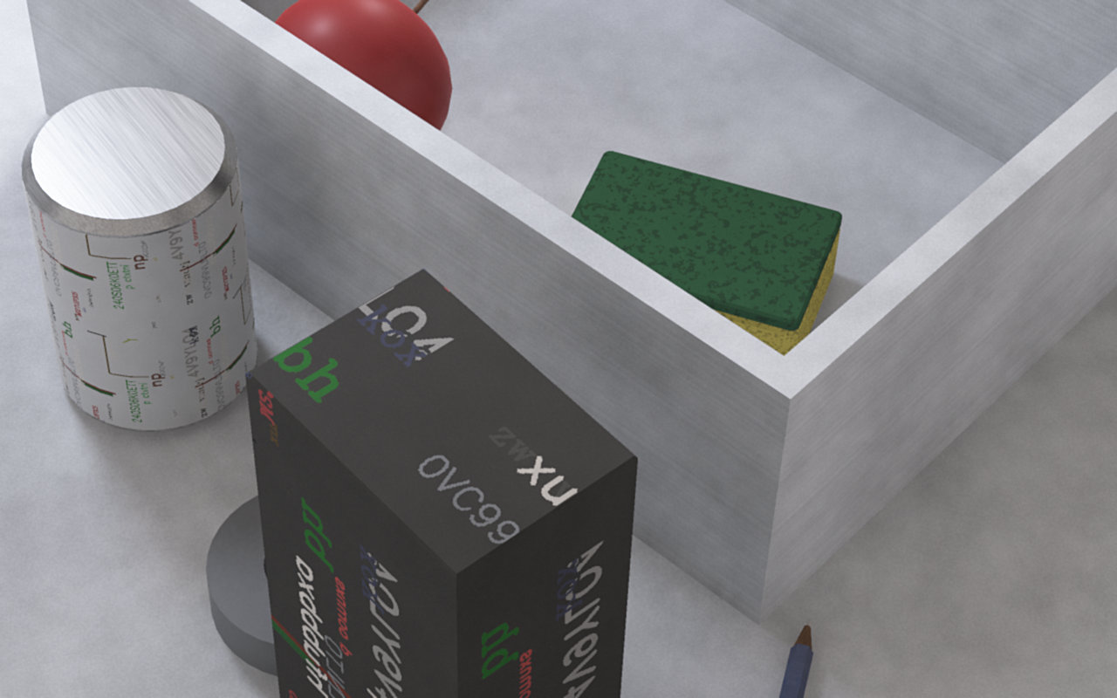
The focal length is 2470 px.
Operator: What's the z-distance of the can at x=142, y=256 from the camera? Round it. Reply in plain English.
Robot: The camera is 84 cm from the can at x=142, y=256.
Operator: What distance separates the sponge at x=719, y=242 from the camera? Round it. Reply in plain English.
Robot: 93 cm, roughly.
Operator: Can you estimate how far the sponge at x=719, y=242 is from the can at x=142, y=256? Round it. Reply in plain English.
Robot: About 22 cm apart.
